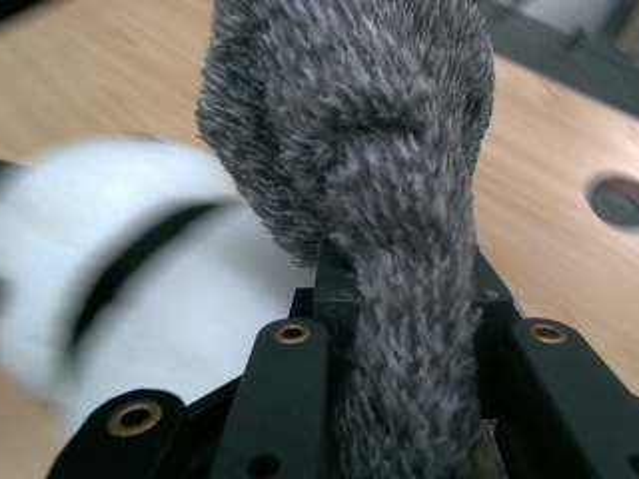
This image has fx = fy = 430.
Input: how far apart the limp grey fuzzy cloth @ (376, 150) and point (36, 284)
Output: about 6.9 in
Input: Work out how far the limp grey fuzzy cloth @ (376, 150) is from the camera's viewpoint.
Output: about 3.2 in
Input: Relative to the camera, is point (304, 204) farther off than point (36, 284)?
Output: nope
Input: Given 1 in, is point (152, 424) nearer the camera than that?
Output: nope
Input: How far does point (56, 76) lie from the point of view of this shot?
Output: about 16.2 in
Input: Has point (322, 128) got more than 5.9 in of space between it and the camera?
Output: nope
